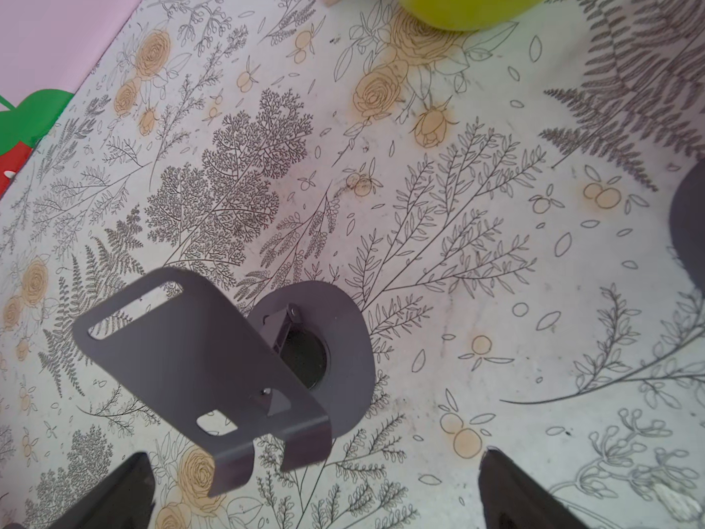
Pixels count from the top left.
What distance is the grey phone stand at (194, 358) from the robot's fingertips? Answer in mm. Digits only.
52

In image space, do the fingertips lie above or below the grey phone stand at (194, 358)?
below

